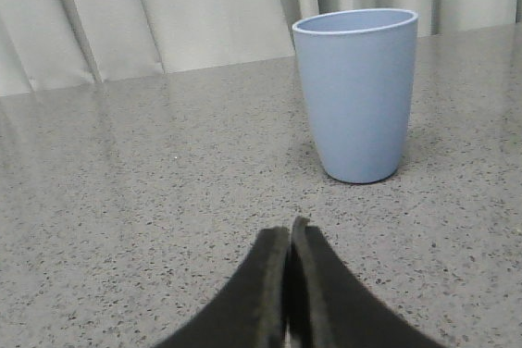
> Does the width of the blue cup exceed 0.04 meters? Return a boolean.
True
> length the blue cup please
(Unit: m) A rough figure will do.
0.12
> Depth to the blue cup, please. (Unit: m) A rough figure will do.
0.27
